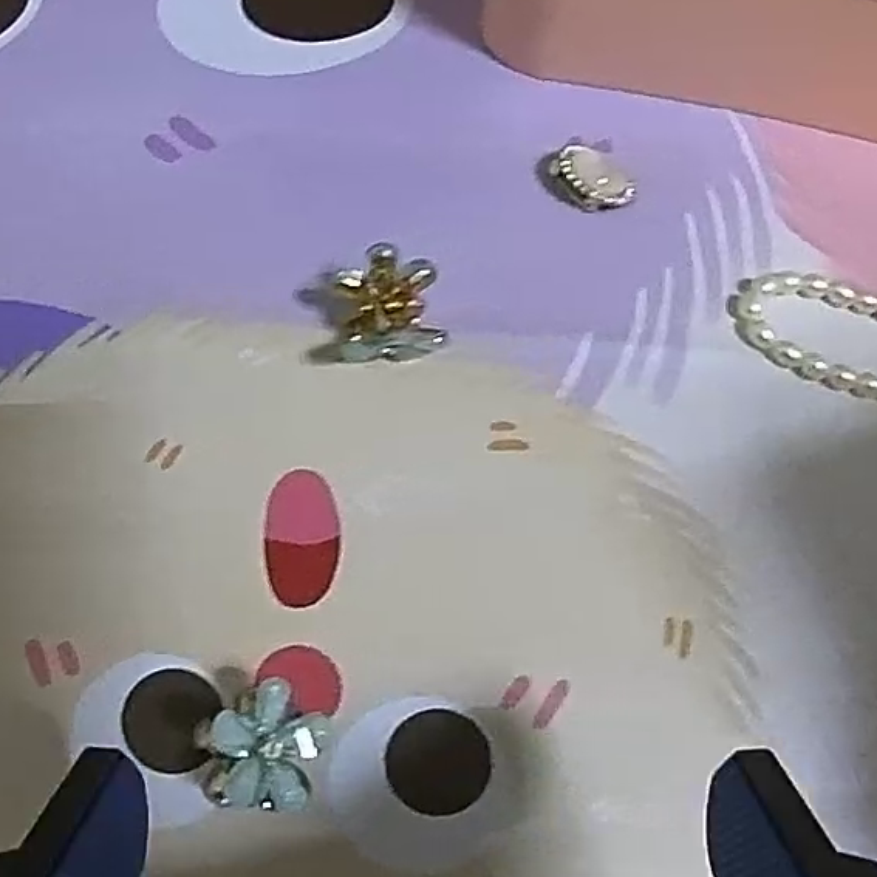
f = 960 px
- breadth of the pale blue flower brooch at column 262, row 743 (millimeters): 19
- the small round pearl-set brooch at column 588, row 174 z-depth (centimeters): 19.9
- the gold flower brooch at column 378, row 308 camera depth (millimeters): 172
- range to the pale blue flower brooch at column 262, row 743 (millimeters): 154
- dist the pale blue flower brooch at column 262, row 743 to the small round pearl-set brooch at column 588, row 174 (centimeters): 13.8
